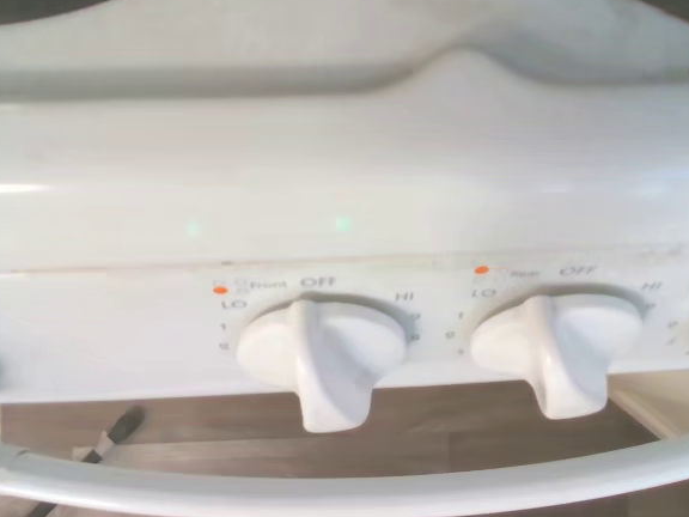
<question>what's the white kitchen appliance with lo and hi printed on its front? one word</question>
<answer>stove</answer>
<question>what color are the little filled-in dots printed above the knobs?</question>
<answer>bright orange</answer>
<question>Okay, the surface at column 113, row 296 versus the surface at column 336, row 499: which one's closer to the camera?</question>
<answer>the surface at column 113, row 296</answer>
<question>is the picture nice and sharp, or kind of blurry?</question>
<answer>it's kind of blurry, with the small printed markings looking smudged.</answer>
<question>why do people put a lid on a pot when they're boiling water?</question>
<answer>the lid traps heat so the water boils faster.</answer>
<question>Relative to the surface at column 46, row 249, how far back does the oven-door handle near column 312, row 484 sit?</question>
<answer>approx. 13.5 centimeters</answer>
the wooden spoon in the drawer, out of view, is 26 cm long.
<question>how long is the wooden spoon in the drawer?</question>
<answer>26 cm</answer>
